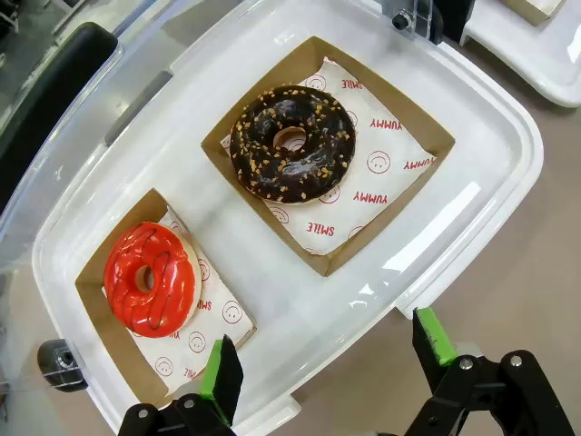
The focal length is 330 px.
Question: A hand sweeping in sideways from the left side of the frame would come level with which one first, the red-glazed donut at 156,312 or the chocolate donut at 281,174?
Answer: the red-glazed donut

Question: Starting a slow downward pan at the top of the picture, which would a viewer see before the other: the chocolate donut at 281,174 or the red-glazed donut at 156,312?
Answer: the chocolate donut

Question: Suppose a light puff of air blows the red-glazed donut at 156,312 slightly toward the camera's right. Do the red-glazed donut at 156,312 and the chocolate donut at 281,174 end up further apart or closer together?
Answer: closer together

